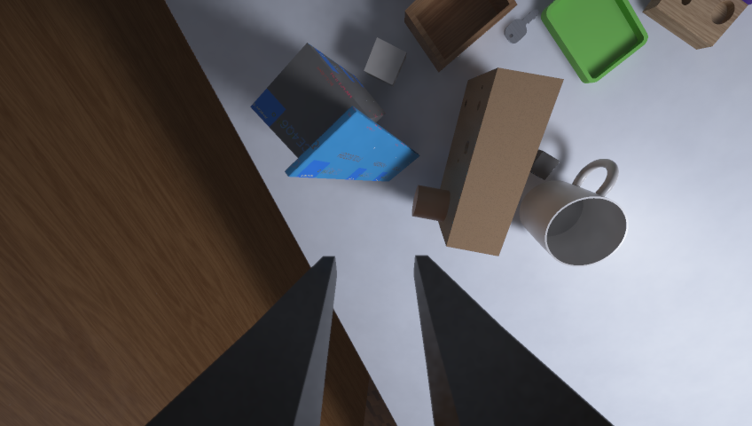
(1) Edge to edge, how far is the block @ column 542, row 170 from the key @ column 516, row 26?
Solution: 12.6 centimeters
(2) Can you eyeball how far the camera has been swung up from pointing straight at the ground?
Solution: 21°
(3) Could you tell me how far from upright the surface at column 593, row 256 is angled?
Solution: 1°
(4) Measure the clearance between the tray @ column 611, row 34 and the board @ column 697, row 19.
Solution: 1.3 centimeters
